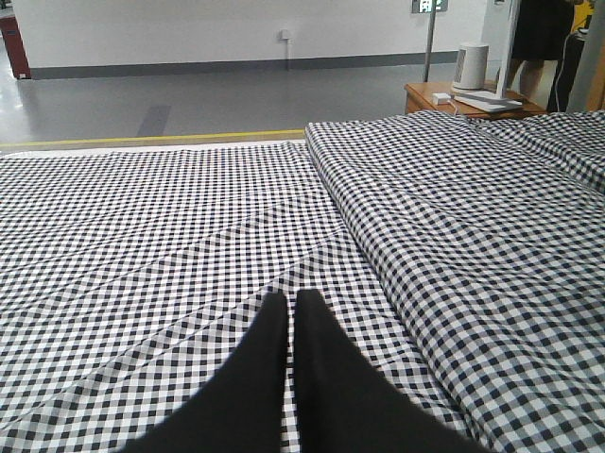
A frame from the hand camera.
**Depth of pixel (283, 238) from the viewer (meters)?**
0.974 meters.

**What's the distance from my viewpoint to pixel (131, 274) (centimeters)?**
87.8 centimeters.

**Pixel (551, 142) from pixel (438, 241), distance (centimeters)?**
65.4 centimeters.

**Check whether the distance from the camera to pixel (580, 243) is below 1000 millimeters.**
Yes.

